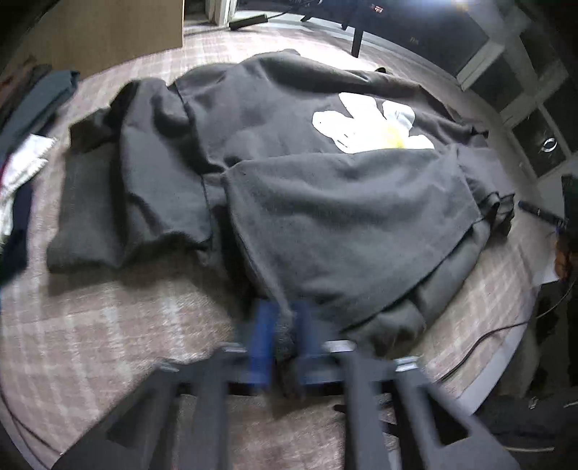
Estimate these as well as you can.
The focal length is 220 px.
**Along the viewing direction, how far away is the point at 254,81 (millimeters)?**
172

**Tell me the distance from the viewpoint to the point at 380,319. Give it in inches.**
5.4

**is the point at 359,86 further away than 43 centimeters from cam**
no

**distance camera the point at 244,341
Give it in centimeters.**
7.8

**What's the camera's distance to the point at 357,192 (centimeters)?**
15.4

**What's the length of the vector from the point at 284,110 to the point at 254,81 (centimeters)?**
4.4

